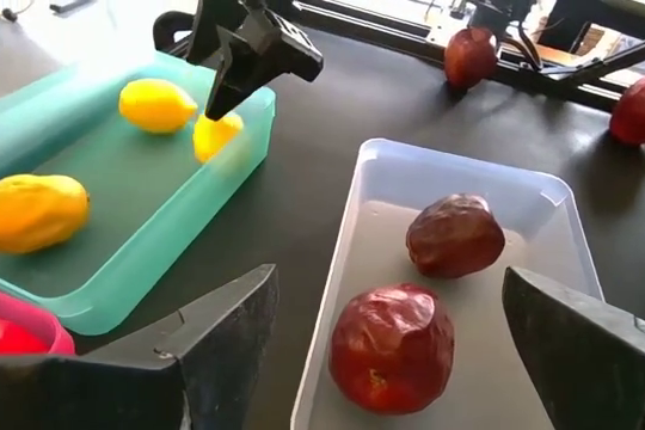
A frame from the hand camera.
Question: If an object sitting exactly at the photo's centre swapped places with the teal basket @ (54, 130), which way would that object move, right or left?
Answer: Left

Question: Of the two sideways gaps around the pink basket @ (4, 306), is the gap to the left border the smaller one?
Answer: Yes

